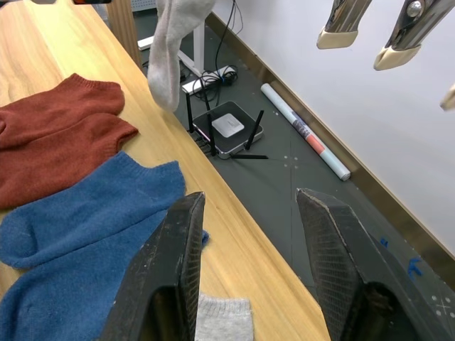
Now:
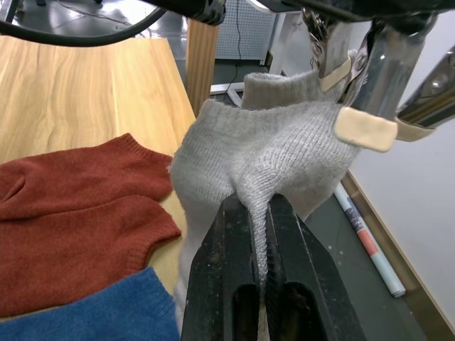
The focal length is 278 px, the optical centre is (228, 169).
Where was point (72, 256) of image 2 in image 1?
[64, 160]
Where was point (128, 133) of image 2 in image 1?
[74, 73]
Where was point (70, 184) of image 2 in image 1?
[42, 118]
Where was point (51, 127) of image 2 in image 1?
[6, 85]
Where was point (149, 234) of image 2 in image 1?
[115, 134]
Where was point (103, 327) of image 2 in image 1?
[101, 190]
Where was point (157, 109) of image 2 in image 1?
[92, 53]
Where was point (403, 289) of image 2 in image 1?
[348, 172]
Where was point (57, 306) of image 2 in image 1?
[65, 189]
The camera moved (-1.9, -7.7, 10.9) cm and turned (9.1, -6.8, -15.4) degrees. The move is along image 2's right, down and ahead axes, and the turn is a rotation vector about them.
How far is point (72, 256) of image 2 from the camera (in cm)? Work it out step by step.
In image 1: (64, 160)
Lens distortion: small
With the camera's turn undone = (64, 160) rotated by (-9.1, 6.8, 15.4) degrees = (108, 167)
Parallax in y = 167 - 256 = -89 px
Pixels from centre = 167 - 169 = -2 px
Depth = (focal length × move down - pixels from centre × move ahead) / parallax = (278 × (-7.7) - (-2) × 10.9) / (-89) = (-2140.6 - (-21.8)) / (-89) = -2118.8 / (-89) = 23.8 cm
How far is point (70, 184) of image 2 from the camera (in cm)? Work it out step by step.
In image 1: (42, 118)
Lens distortion: small
With the camera's turn undone = (42, 118) rotated by (-9.1, 6.8, 15.4) degrees = (103, 125)
Parallax in y = 125 - 184 = -59 px
Pixels from centre = 125 - 169 = -44 px
Depth = (focal length × move down - pixels from centre × move ahead) / parallax = (278 × (-7.7) - (-44) × 10.9) / (-59) = (-2140.6 - (-479.6)) / (-59) = -1661 / (-59) = 28.2 cm
